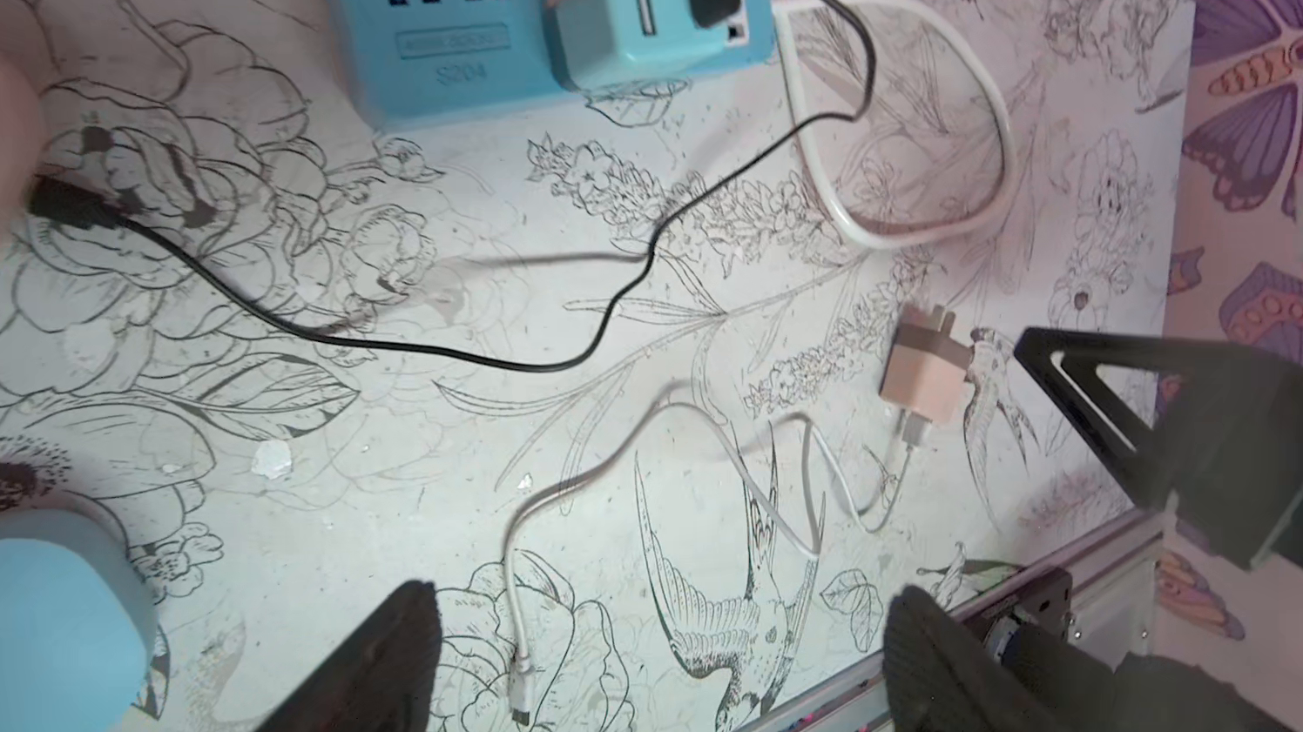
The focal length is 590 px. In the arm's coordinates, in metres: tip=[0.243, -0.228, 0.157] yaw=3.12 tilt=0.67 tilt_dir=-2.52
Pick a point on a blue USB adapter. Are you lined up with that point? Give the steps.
Blue USB adapter: at (635, 24)
Going straight down, the gripper lands at: (452, 401)
Gap right in the image ≈ 0.034 m
Gap up in the image ≈ 0.112 m
Image right, in the arm's axes = (cos(yaw), sin(yaw)) = (cos(3.12), sin(3.12)) = (-1.000, 0.022)
Image up, in the arm's axes = (-sin(yaw), cos(yaw)) = (-0.022, -1.000)
Move = gap right × image right + gap up × image up = 0.034 × (-1.000, 0.022) + 0.112 × (-0.022, -1.000) = (-0.036, -0.111) m
Target = tip + move = (0.243, -0.228) + (-0.036, -0.111) = (0.207, -0.339) m
Distance to move = √((-0.036)² + (-0.111)²) = 0.117 m
Lined up (within 0.02 m)? 0.117 ≥ 0.02, so no
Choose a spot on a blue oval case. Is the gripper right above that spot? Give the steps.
Blue oval case: at (11, 633)
Going straight down, the gripper lands at: (452, 401)
Gap right in the image ≈ -0.110 m
Gap up in the image ≈ -0.033 m
Image right, in the arm's axes = (cos(yaw), sin(yaw)) = (cos(3.12), sin(3.12)) = (-1.000, 0.022)
Image up, in the arm's axes = (-sin(yaw), cos(yaw)) = (-0.022, -1.000)
Move = gap right × image right + gap up × image up = -0.110 × (-1.000, 0.022) + (-0.033) × (-0.022, -1.000) = (0.111, 0.031) m
Target = tip + move = (0.243, -0.228) + (0.111, 0.031) = (0.354, -0.197) m
Distance to move = √(0.111² + 0.031²) = 0.115 m
Lined up (within 0.02 m)? 0.115 ≥ 0.02, so no
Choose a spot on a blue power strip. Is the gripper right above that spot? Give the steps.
Blue power strip: at (454, 36)
Going straight down, the gripper lands at: (452, 401)
Gap right in the image ≈ -0.003 m
Gap up in the image ≈ 0.115 m
Image right, in the arm's axes = (cos(yaw), sin(yaw)) = (cos(3.12), sin(3.12)) = (-1.000, 0.022)
Image up, in the arm's axes = (-sin(yaw), cos(yaw)) = (-0.022, -1.000)
Move = gap right × image right + gap up × image up = -0.003 × (-1.000, 0.022) + 0.115 × (-0.022, -1.000) = (0.000, -0.115) m
Target = tip + move = (0.243, -0.228) + (0.000, -0.115) = (0.243, -0.343) m
Distance to move = √(0.000² + (-0.115)²) = 0.115 m
Lined up (within 0.02 m)? 0.115 ≥ 0.02, so no
